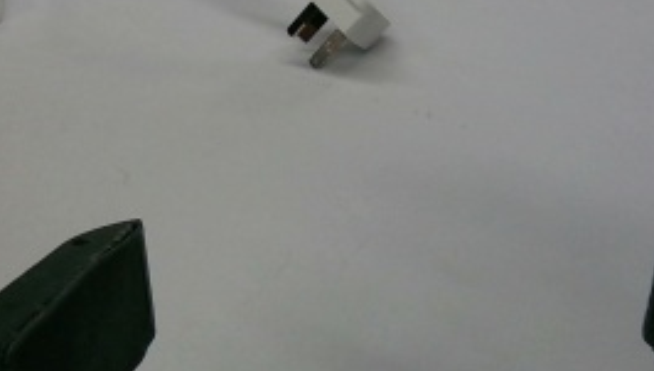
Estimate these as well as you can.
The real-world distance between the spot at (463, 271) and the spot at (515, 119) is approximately 72mm.
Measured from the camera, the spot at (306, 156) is 199mm away.
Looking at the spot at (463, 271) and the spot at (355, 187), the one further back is the spot at (355, 187).
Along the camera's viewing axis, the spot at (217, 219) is 184mm out.
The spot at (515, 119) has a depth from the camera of 198mm.
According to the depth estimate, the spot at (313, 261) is 166mm from the camera.
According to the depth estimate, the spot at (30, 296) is 67mm from the camera.
